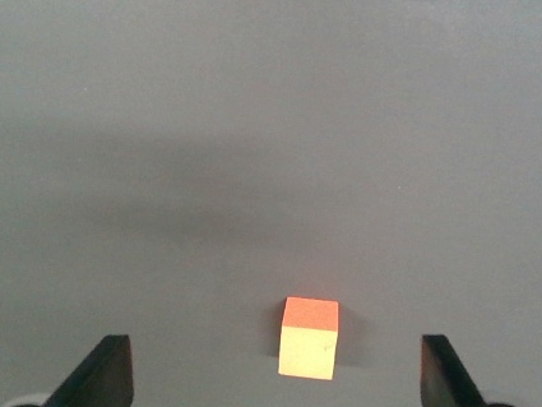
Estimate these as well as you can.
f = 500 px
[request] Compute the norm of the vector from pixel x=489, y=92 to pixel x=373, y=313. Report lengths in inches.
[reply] approximately 11.0 in
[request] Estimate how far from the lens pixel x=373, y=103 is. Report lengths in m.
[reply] approximately 0.501 m
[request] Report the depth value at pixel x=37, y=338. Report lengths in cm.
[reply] approximately 65.1 cm
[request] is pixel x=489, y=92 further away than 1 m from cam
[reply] no
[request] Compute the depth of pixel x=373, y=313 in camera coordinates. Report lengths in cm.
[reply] approximately 58.1 cm
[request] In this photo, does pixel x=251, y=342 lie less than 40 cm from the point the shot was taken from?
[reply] no
